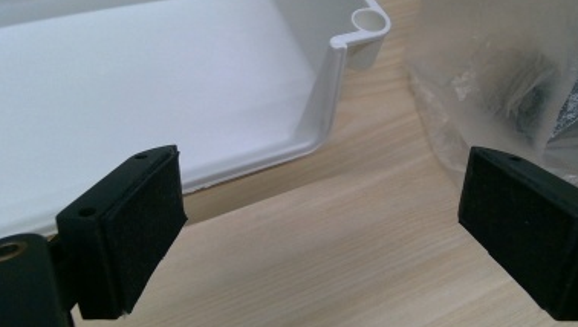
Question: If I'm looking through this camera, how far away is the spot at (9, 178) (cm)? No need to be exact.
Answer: 19 centimetres

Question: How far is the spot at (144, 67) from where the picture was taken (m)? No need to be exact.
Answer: 0.23 metres

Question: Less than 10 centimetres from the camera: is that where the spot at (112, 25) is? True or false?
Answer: false

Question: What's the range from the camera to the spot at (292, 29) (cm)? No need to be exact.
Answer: 25 centimetres

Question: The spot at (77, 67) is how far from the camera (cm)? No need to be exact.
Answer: 23 centimetres

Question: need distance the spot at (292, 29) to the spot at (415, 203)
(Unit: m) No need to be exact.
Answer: 0.15 metres

